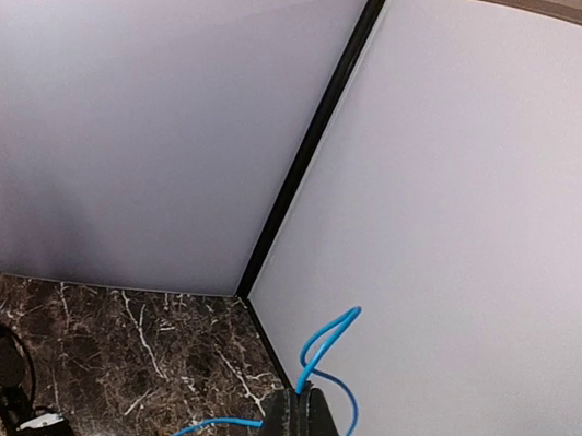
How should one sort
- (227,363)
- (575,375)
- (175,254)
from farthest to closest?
(175,254) → (227,363) → (575,375)

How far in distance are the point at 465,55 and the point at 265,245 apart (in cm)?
71.2

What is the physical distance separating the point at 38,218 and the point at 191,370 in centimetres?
50.2

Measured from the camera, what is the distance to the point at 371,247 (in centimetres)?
73.5

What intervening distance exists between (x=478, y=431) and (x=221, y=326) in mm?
668

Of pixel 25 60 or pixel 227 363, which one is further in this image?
pixel 227 363

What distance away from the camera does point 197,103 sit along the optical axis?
77.8 cm

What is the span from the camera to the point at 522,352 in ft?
1.452

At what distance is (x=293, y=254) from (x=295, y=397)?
34.15 inches

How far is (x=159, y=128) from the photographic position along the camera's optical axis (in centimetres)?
77.1

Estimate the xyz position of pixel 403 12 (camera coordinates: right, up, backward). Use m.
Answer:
(0.254, 0.467, -0.740)

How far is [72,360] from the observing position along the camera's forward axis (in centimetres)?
64.2

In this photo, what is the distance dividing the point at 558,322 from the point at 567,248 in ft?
0.335

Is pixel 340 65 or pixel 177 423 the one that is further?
pixel 340 65

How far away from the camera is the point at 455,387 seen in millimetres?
520

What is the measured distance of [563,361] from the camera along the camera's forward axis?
387 mm

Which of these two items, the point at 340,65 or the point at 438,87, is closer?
the point at 438,87

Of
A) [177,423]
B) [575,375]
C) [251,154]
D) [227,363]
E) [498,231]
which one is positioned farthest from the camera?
[251,154]

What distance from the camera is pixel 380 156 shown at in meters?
0.751

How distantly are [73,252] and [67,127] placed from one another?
0.326m

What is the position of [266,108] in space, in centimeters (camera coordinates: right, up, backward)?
(-5.8, 25.7, -85.7)

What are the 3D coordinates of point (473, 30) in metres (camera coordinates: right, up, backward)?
(0.338, 0.349, -0.581)

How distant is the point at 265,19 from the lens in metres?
0.733
